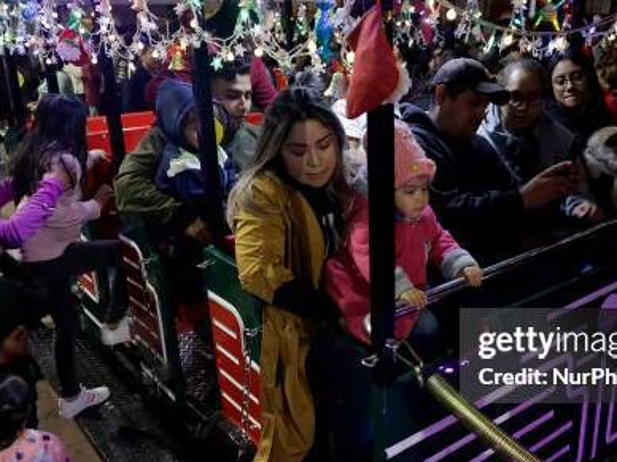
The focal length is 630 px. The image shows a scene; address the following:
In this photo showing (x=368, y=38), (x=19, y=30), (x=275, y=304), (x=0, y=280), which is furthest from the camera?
(x=19, y=30)

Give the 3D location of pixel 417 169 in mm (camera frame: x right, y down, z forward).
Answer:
(355, -201, 2014)

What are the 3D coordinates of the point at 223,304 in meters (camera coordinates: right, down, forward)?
(-0.38, 0.33, 2.88)

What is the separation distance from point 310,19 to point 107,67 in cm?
259

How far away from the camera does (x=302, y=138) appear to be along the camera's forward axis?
2.21 meters

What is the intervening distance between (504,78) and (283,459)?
6.62 feet

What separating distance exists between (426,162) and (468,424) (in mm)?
846

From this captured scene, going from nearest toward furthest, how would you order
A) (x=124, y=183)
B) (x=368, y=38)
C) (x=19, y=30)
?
(x=368, y=38) → (x=124, y=183) → (x=19, y=30)

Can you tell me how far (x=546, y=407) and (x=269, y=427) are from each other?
43.9 inches

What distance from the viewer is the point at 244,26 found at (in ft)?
8.90

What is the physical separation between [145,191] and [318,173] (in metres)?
1.25

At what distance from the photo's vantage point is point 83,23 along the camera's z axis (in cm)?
334

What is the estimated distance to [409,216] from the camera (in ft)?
6.75

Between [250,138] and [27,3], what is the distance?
1788 millimetres

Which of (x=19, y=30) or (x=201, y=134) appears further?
(x=19, y=30)

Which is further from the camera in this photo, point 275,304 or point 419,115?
point 419,115

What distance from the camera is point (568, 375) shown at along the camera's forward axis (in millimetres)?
2482

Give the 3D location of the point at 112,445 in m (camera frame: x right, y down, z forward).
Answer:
(-1.08, 1.19, 3.57)

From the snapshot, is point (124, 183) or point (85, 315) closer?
point (124, 183)

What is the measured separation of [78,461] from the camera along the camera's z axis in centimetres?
357

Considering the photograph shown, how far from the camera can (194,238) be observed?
3.14 metres

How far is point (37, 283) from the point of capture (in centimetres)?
356

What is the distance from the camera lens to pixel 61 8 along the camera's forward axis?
480 cm
